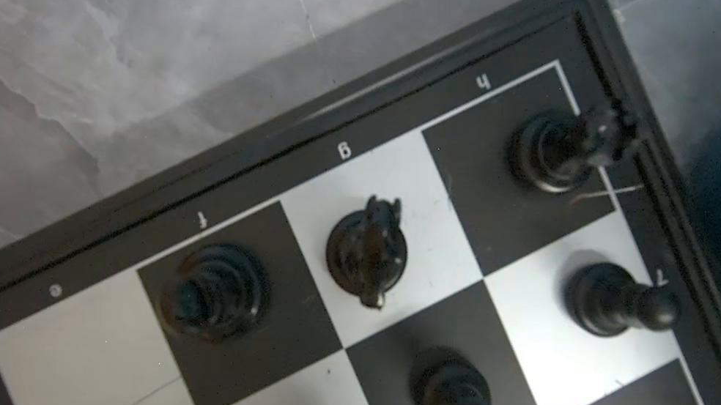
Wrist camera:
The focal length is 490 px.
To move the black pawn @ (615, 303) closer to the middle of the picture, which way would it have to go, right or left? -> left
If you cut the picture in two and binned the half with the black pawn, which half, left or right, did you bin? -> right
